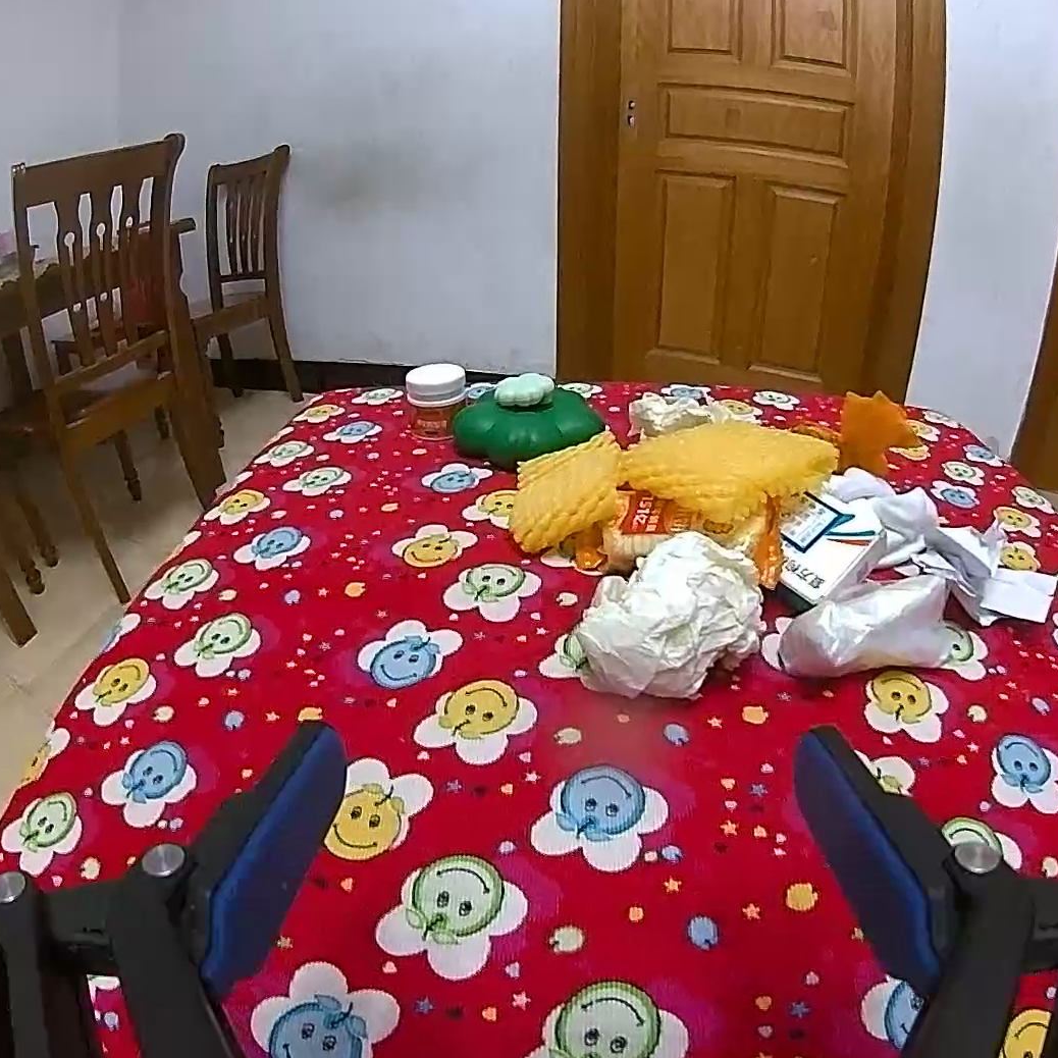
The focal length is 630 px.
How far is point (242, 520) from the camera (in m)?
0.319
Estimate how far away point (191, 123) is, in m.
1.589
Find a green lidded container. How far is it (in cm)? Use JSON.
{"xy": [525, 425], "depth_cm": 37.2}
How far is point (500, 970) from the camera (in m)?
0.137
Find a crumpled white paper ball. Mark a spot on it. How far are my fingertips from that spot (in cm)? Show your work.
Where the fingertips would meet: at (571, 721), depth ≈ 13.1 cm
Crumpled white paper ball: at (673, 617), depth ≈ 19.9 cm
Ahead = object depth - fingertip depth = 19.9 - 13.1 = 6.8 cm
Right of the fingertips ≈ 3.2 cm
Down from the fingertips ≈ -1.6 cm
Distance = sqrt(ahead^2 + right^2 + down^2) = sqrt(6.8^2 + 3.2^2 + (-1.6)^2) = 7.7 cm
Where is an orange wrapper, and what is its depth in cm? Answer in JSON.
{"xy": [877, 430], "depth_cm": 29.1}
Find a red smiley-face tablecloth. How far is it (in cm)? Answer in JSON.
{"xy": [479, 700], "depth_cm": 22.0}
